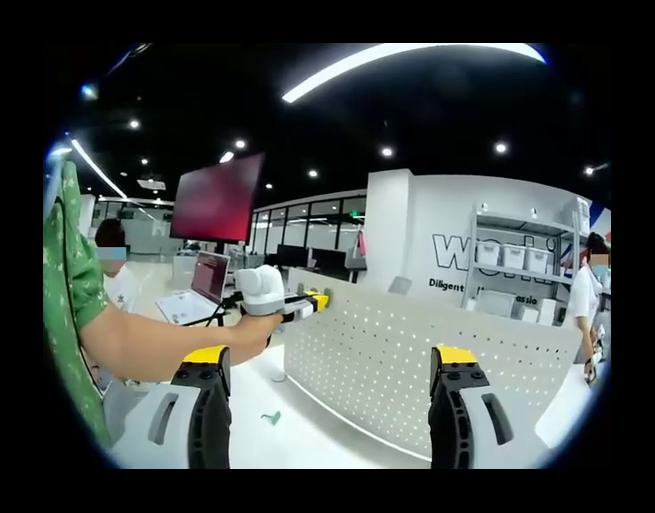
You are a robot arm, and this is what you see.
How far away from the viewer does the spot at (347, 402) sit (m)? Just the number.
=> 0.37
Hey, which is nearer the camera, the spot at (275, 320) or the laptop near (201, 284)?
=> spot at (275, 320)
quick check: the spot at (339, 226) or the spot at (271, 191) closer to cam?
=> spot at (339, 226)
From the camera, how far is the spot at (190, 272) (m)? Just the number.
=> 3.22
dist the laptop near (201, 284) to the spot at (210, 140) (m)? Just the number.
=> 3.20
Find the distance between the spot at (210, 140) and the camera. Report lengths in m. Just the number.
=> 2.35
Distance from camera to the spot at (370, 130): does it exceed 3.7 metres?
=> no
